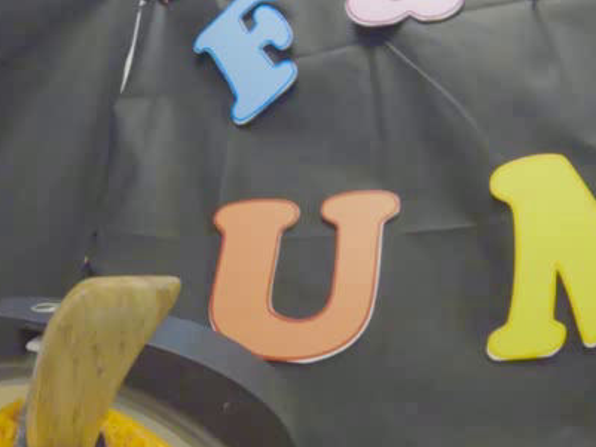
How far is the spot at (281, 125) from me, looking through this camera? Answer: 38.3 in
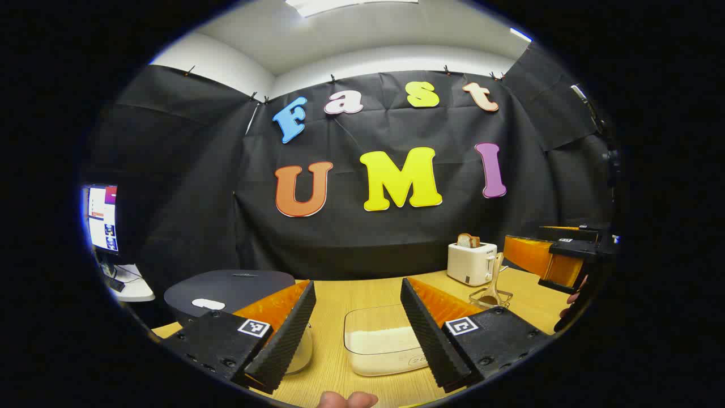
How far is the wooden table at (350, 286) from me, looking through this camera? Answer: 26.0 in
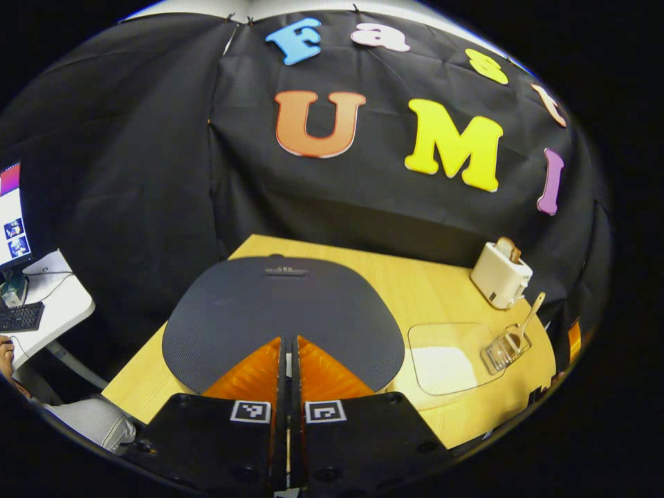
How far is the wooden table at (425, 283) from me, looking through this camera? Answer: 24.7 in
